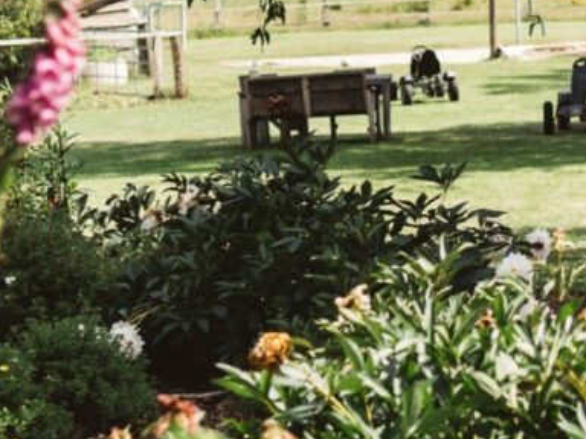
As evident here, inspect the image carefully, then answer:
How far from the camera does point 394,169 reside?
17.2 metres

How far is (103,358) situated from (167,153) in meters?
12.7

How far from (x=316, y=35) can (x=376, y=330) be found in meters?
42.8

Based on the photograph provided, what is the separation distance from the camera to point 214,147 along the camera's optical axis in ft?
66.8

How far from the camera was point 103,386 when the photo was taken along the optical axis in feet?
23.5

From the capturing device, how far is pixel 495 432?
379cm

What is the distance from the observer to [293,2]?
53924 millimetres

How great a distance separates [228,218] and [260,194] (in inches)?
6.4

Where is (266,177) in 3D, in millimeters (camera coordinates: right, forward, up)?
(-103, 8448, 176)

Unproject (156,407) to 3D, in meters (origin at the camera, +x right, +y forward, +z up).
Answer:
(-0.47, 7.33, -0.66)

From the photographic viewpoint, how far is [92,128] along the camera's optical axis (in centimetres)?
2370

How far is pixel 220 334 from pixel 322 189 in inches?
30.4

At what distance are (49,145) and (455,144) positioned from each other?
26.3ft

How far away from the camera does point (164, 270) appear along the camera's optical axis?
835cm

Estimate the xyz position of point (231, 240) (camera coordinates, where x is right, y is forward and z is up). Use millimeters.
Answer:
(-237, 8216, -80)

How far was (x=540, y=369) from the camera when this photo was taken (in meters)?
3.87

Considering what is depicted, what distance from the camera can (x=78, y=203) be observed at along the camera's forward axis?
974cm

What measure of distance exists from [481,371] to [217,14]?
4744 centimetres
